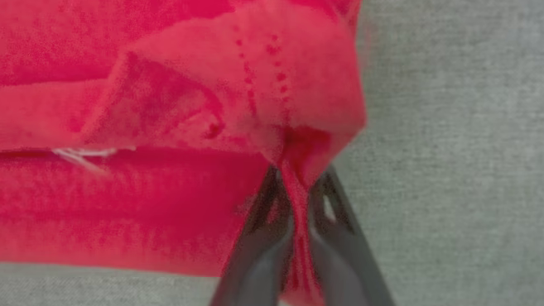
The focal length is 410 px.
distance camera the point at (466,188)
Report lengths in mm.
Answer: 123 millimetres.
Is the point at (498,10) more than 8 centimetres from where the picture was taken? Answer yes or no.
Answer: Yes.
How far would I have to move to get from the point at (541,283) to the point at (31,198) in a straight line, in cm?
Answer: 16.8 centimetres.
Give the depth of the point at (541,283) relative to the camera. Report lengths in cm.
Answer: 12.9 centimetres.
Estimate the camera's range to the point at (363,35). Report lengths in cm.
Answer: 11.4 centimetres.
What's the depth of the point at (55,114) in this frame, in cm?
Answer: 11.8 centimetres.
